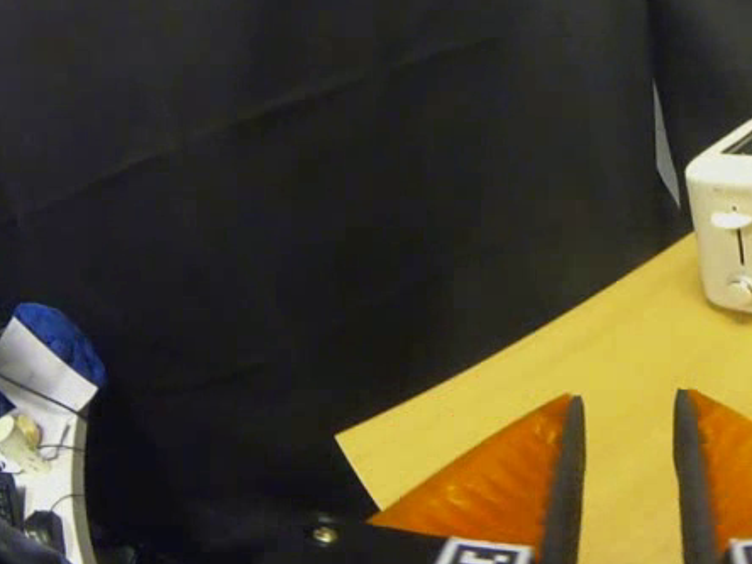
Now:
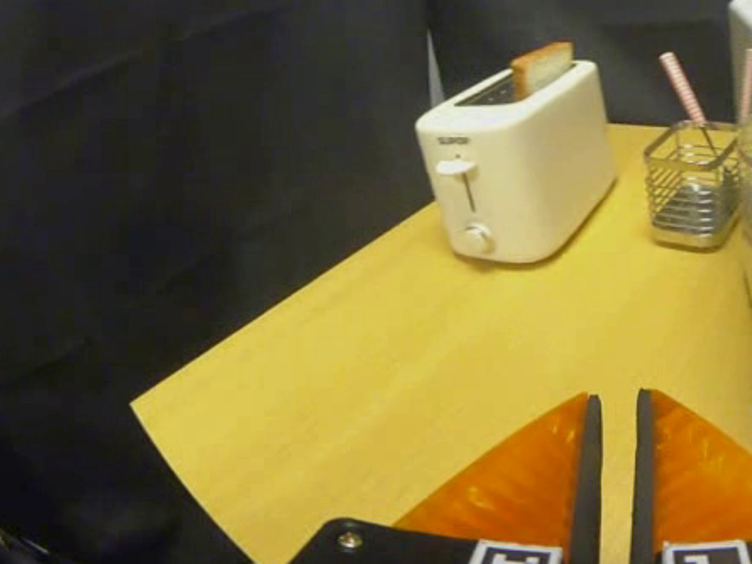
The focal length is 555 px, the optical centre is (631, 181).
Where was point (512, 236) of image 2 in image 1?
out of view
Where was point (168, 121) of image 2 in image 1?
[384, 145]
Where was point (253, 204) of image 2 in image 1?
[472, 232]
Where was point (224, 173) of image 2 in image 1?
[443, 201]
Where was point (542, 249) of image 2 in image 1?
out of view
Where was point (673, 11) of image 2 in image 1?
out of view
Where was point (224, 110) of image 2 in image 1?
[446, 138]
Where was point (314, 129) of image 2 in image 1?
[540, 160]
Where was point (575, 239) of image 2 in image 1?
out of view
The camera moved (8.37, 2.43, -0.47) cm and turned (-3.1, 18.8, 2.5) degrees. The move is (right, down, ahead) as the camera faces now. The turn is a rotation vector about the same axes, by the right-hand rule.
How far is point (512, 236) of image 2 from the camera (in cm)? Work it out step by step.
Match in image 1: out of view, so can't triangulate
Depth by eye ≈ 49.1 cm
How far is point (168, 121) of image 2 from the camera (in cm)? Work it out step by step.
Match in image 1: (384, 145)
Lens distortion: too large to triangulate
Depth by eye ≈ 55.6 cm
